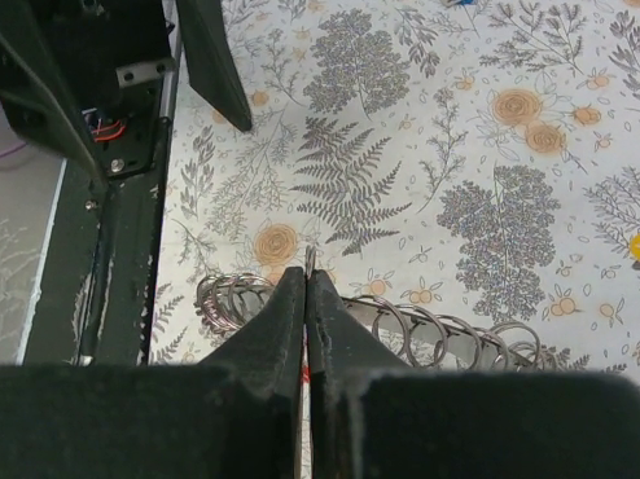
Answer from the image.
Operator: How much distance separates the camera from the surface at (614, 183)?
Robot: The depth is 14.9 inches.
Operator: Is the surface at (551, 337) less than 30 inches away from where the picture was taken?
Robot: yes
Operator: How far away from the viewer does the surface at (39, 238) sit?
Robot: That's 20.2 inches.
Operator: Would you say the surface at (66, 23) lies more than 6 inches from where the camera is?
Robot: yes
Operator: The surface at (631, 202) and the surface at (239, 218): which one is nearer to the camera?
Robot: The surface at (631, 202) sits closer.
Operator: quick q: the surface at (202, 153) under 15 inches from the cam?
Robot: no
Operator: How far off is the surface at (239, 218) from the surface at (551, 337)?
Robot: Straight line: 10.6 inches.
